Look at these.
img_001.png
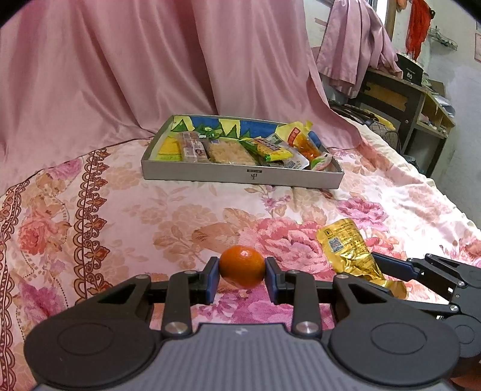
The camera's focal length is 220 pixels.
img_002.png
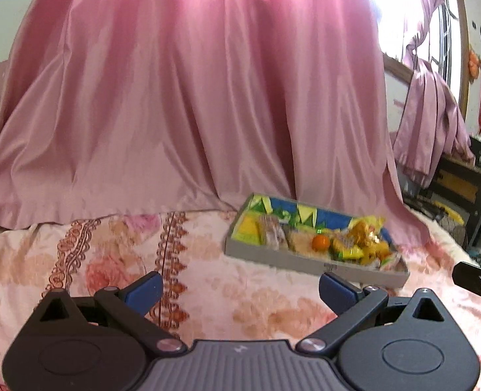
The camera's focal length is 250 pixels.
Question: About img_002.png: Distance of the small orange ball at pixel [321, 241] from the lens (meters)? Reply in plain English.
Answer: Along the camera's viewing axis, the small orange ball at pixel [321, 241] is 0.412 m out.

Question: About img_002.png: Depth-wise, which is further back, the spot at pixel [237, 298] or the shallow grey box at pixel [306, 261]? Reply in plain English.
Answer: Comparing how far the spot at pixel [237, 298] and the shallow grey box at pixel [306, 261] are from the camera, the farther is the shallow grey box at pixel [306, 261].

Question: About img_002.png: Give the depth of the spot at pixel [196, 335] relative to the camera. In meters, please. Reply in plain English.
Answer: The range from the camera to the spot at pixel [196, 335] is 0.249 m.

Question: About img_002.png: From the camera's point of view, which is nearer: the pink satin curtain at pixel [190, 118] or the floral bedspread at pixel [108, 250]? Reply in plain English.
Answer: Out of the pink satin curtain at pixel [190, 118] and the floral bedspread at pixel [108, 250], closest to the camera is the floral bedspread.

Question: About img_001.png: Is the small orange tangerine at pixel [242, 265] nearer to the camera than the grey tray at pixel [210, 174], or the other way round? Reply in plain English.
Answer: Depth-wise, of the grey tray at pixel [210, 174] and the small orange tangerine at pixel [242, 265], the nearer is the small orange tangerine.

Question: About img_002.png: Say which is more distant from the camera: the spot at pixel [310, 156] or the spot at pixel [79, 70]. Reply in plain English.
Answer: Between the spot at pixel [310, 156] and the spot at pixel [79, 70], the object deeper in the scene is the spot at pixel [310, 156].

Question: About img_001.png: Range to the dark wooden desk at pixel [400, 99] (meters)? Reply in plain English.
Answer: The estimated depth of the dark wooden desk at pixel [400, 99] from the camera is 0.657 m.

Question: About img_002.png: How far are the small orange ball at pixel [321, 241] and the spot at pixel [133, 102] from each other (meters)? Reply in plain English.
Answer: The real-world distance between the small orange ball at pixel [321, 241] and the spot at pixel [133, 102] is approximately 0.526 m.

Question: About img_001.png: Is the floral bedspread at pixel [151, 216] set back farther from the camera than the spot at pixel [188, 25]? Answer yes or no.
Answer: No.

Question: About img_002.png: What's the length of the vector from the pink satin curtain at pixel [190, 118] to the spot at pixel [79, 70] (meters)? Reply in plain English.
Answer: From the pink satin curtain at pixel [190, 118] to the spot at pixel [79, 70] it is 0.294 m.

